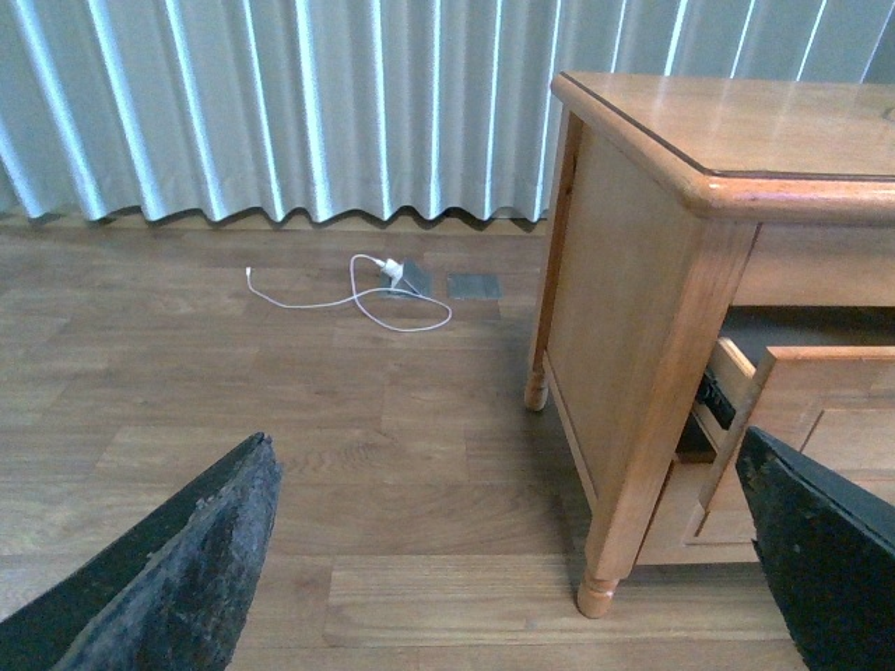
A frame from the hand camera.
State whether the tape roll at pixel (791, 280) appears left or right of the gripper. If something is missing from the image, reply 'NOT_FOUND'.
NOT_FOUND
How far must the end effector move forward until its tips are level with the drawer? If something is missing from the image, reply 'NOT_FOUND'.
Around 0.194 m.
